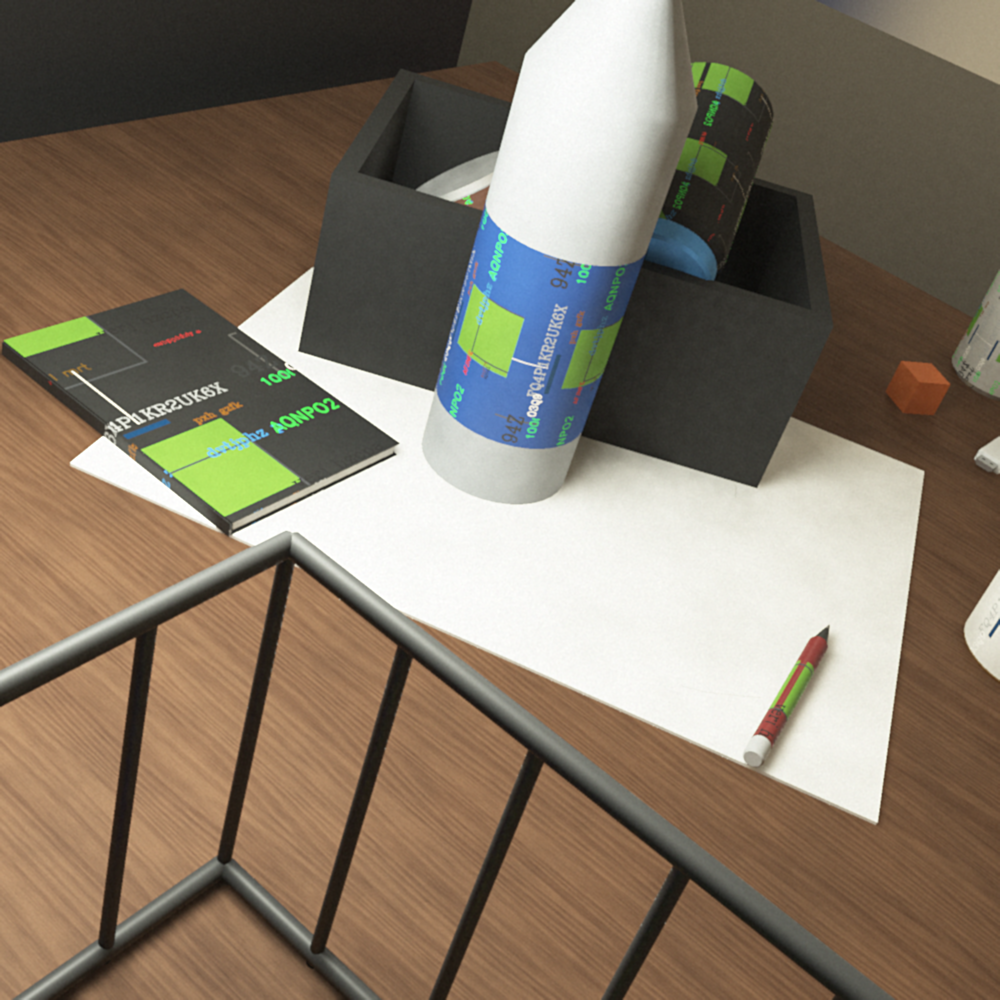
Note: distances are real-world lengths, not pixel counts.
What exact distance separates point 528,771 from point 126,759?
0.126 metres

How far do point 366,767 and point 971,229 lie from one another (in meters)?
3.525

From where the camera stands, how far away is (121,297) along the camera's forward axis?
2.659 feet

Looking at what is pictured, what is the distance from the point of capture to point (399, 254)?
0.762m

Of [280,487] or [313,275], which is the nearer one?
[280,487]

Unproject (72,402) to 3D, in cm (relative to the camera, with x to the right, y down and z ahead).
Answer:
(-23.0, -5.2, 70.2)

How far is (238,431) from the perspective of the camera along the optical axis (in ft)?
2.341

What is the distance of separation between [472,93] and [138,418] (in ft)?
1.167

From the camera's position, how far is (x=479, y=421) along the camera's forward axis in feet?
2.331

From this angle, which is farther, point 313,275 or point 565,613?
point 313,275

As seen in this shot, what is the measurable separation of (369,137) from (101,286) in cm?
19.2

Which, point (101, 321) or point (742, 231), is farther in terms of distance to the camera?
point (742, 231)

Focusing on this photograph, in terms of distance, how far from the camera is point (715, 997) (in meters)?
0.519

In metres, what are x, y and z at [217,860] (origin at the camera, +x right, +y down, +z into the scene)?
(-0.108, 0.138, 0.498)

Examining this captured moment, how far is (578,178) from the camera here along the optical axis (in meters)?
0.622

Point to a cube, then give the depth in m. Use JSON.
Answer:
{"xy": [917, 388], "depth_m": 0.945}

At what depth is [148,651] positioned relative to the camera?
373 millimetres

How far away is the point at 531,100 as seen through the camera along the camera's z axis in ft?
2.037

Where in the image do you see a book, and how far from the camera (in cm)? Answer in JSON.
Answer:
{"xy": [202, 407], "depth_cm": 72.2}
